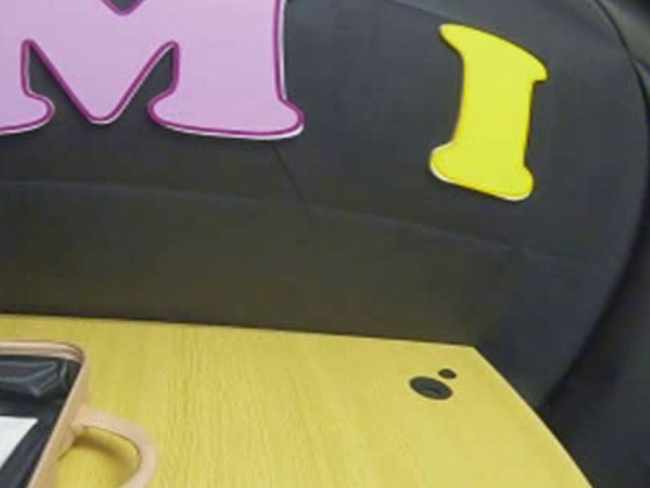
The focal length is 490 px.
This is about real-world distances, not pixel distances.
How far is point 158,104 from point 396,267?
356 mm

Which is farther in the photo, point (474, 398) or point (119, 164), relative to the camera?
point (474, 398)

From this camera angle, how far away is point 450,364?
0.690 meters

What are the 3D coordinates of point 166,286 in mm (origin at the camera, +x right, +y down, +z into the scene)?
(-192, 60, 552)

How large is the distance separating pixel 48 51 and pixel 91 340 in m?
0.387

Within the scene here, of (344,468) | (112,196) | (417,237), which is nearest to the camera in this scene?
(344,468)

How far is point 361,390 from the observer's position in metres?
0.547

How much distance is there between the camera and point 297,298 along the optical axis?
60.9 cm

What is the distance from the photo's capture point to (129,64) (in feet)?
1.362

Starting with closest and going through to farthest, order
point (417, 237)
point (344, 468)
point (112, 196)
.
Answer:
1. point (344, 468)
2. point (112, 196)
3. point (417, 237)

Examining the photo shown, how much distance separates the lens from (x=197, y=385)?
0.469m

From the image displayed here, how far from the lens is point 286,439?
0.419m

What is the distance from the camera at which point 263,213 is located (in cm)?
53.8

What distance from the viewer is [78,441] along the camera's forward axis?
0.324m

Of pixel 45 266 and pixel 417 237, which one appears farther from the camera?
pixel 417 237

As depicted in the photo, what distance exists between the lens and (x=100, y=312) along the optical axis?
0.540 metres

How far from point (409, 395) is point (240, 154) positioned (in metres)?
0.364

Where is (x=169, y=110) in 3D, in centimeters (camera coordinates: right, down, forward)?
(-13.3, -15.8, 45.0)

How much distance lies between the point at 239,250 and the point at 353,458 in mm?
285

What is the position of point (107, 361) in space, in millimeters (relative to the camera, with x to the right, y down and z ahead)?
(-238, 145, 467)

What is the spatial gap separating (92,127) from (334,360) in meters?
0.414

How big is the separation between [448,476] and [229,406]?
254 mm

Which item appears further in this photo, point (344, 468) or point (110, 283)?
point (110, 283)
